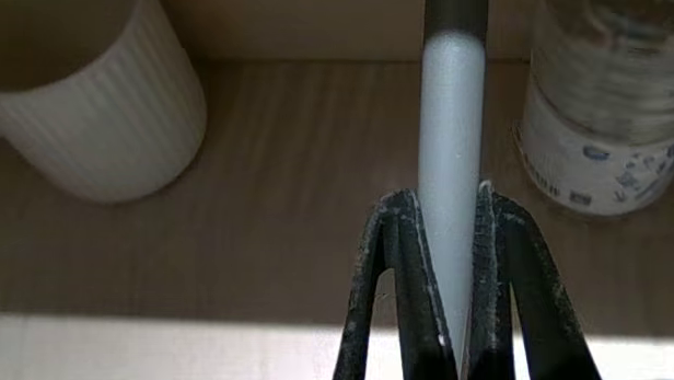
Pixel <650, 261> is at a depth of 11.9 inches.
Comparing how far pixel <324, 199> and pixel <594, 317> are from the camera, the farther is pixel <324, 199>.
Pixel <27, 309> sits 14.6 inches from the camera.
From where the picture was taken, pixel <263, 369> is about 12.7 inches away.
